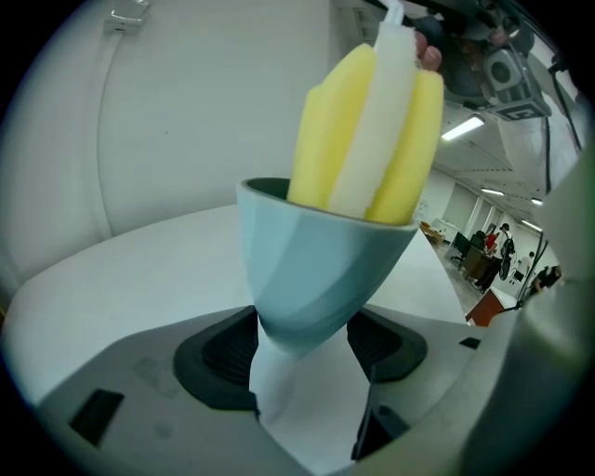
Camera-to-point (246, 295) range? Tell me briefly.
From the lens, point (246, 295) is about 0.142 metres away.
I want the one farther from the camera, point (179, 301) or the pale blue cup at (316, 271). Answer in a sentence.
Ranking point (179, 301) and the pale blue cup at (316, 271) by depth, the farther comes out as point (179, 301).
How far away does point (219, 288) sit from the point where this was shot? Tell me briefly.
In camera coordinates, point (219, 288) has a depth of 0.140 metres.
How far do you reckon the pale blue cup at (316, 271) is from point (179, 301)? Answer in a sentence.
Between the pale blue cup at (316, 271) and point (179, 301), the distance is 0.156 metres.
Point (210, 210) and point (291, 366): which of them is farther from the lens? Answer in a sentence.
Ranking point (210, 210) and point (291, 366) by depth, the farther comes out as point (210, 210).
